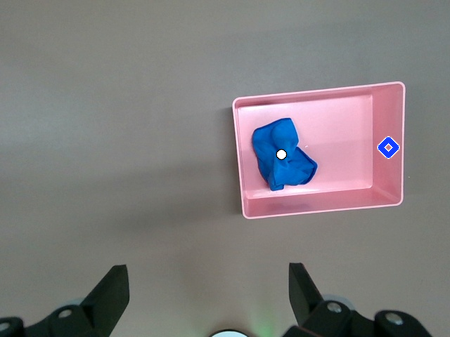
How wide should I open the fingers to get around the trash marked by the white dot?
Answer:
0.100 metres
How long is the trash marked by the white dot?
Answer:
0.145 metres
